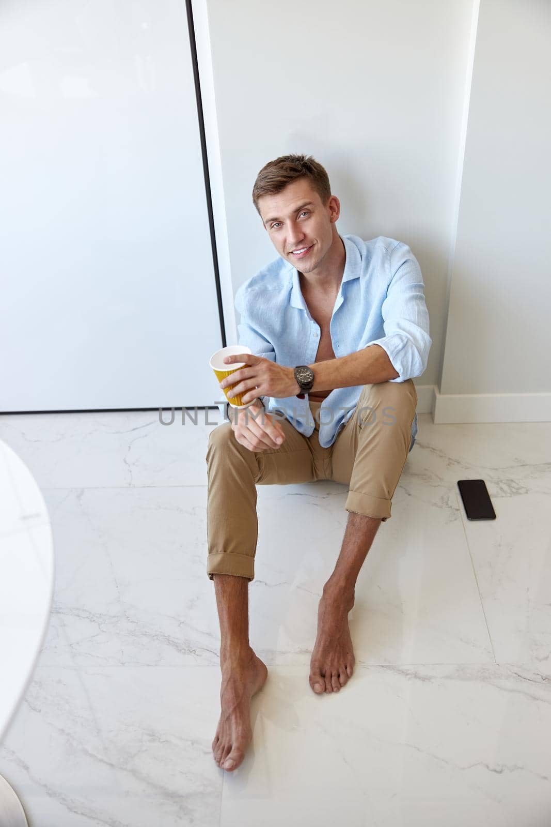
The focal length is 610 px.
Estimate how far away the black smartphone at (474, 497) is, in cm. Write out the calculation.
Opposite edges: (470, 479), (482, 521)
True size parallel to the image plane ≈ 12.3 cm
Apparent size = √((482 − 470)² + (521 − 479)²) = 44 px
Distance = focal length × true size ÷ apparent size = 610 × 12.3 ÷ 44 = 170.5 cm
